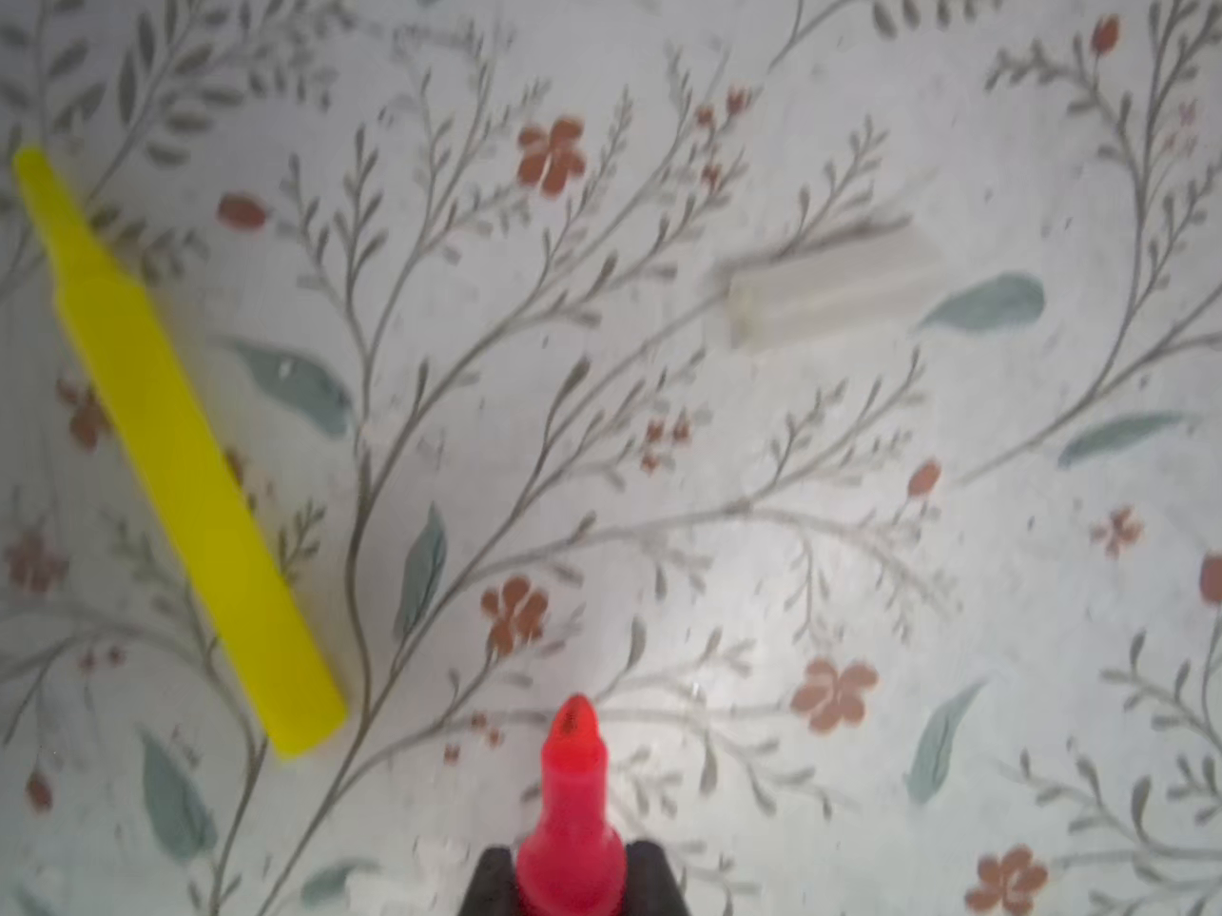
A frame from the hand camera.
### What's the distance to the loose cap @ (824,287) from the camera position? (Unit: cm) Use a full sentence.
In this image, the depth of the loose cap @ (824,287) is roughly 12.9 cm.

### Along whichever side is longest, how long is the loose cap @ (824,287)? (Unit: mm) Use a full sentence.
The true length of the loose cap @ (824,287), not its pixel size, is 46 mm.

